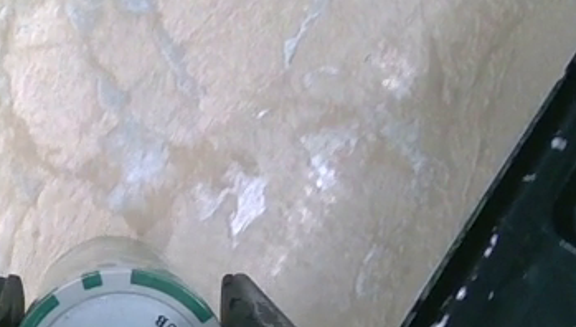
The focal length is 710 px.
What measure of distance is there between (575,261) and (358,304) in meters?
0.063

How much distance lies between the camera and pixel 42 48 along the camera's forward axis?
17.6cm

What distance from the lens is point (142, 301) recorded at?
117 millimetres

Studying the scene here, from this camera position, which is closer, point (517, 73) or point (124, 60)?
point (124, 60)

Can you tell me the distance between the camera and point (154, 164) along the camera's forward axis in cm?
18.5

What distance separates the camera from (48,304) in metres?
0.112

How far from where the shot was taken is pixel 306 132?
0.648 feet

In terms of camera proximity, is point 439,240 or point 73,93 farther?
point 439,240

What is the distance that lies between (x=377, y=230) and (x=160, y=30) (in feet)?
0.265

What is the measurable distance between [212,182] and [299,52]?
1.68 inches

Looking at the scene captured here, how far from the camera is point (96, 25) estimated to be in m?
0.180

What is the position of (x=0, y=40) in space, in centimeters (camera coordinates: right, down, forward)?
(-7.4, -3.2, 17.3)

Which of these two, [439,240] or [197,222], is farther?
[439,240]

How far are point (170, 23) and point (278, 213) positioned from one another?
0.059 m

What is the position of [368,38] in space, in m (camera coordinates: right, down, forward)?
(0.021, -0.034, 0.203)

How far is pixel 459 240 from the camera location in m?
0.211

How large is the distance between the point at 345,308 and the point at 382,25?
0.258 ft

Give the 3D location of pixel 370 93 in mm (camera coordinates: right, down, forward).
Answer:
(21, -19, 203)

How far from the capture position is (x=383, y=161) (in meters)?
0.204

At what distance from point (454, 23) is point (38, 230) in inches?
5.04

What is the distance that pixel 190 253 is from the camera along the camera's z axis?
188 millimetres
